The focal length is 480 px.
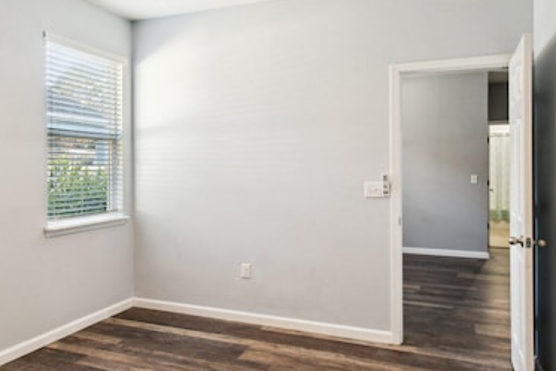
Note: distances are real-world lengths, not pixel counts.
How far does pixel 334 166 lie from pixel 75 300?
2288 mm

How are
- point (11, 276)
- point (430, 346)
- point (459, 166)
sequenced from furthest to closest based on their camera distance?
1. point (459, 166)
2. point (430, 346)
3. point (11, 276)

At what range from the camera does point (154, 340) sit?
3558mm

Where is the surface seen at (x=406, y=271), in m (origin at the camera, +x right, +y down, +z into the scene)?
(1.51, 1.03, 6.06)

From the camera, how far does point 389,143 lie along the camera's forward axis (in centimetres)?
362

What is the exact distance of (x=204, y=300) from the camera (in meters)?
4.19

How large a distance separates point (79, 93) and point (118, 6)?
0.83m

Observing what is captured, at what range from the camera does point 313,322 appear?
3871 mm

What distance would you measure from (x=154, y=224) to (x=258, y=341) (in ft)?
4.73

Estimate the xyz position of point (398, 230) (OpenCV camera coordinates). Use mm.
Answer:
(864, 319, 3646)

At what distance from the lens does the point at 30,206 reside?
3.19 m

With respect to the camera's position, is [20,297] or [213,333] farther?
[213,333]

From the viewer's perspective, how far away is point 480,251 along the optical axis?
23.1 ft

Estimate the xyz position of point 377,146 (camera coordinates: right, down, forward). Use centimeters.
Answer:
(72, -29, 365)

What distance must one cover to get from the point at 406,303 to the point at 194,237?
2.08 meters

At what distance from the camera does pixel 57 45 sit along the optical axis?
11.2 feet

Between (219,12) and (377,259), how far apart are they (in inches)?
94.3

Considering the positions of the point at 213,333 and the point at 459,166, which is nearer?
the point at 213,333

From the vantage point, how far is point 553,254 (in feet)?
8.90

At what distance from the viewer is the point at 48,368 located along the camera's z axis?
298 centimetres

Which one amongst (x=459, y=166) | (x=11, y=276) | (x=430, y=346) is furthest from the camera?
(x=459, y=166)

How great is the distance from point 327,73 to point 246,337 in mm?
2122

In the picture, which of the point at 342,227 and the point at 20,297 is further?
the point at 342,227
